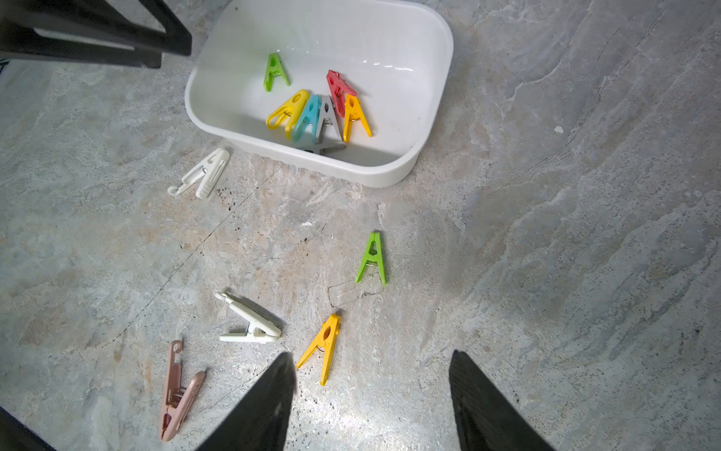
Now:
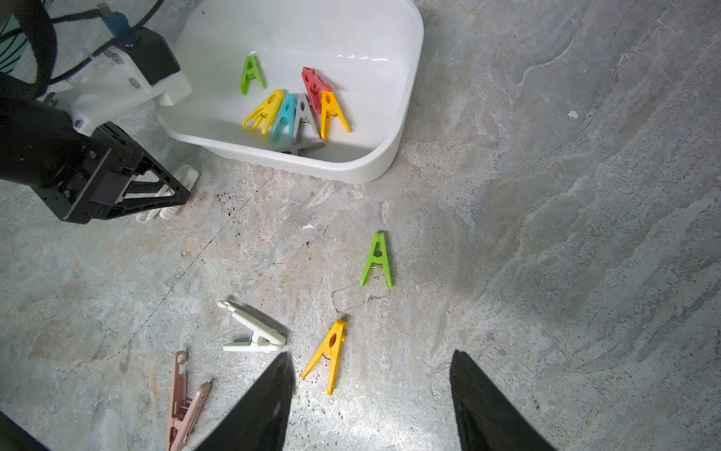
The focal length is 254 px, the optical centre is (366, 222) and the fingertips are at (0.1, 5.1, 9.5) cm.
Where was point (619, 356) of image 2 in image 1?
[593, 354]
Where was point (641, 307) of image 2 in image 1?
[614, 310]
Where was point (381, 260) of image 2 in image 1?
[376, 258]
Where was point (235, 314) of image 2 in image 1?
[232, 305]
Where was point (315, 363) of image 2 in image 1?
[309, 355]
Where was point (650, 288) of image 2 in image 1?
[622, 293]
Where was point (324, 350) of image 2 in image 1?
[318, 343]
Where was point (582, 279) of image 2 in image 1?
[562, 283]
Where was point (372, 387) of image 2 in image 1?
[363, 379]
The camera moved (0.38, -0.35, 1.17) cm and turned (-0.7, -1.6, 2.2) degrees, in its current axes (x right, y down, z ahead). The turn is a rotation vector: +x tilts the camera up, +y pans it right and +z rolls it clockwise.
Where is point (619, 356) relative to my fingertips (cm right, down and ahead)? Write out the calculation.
Same point in image 1: (593, 354)
Lens distortion: small
Without the rotation = (593, 354) rotated by (0.7, 1.6, -2.2) degrees = (610, 344)
Shift in y = 344 − 356 = -12 px
Pixels from centre = 344 − 222 = 122 px
Depth = (focal length × move down − pixels from centre × move ahead) ÷ shift = (254 × (-0.35) − 122 × 1.17) ÷ (-12) = (-88.9 − 142.74) ÷ (-12) = -231.64 ÷ (-12) = 19.3 cm
Right of the camera ≈ 19.3 cm
Down from the camera ≈ 9.5 cm
Offset = (right, down, depth) − fingertips = (19.3, 9.5, 19.3) − (0.1, 5.1, 9.5) = (19.2, 4.4, 9.8) cm
Would closing now pinch that exact spot? no
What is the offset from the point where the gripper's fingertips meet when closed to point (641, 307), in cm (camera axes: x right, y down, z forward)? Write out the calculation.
Same point in image 1: (614, 310)
Lens distortion: small
Without the rotation = (614, 310) rotated by (0.7, 1.6, -2.2) degrees = (630, 299)
Shift in x = 630 − 641 = -11 px
Pixels from centre = 630 − 366 = 264 px
Depth = (focal length × move right − pixels from centre × move ahead) ÷ shift = (254 × 0.38 − 264 × 1.17) ÷ (-11) = (96.52 − 308.88) ÷ (-11) = -212.36 ÷ (-11) = 19.3 cm
Right of the camera ≈ 20.9 cm
Down from the camera ≈ 6.1 cm
Offset = (right, down, depth) − fingertips = (20.9, 6.1, 19.3) − (0.1, 5.1, 9.5) = (20.8, 1.0, 9.8) cm
Would closing now pinch that exact spot? no
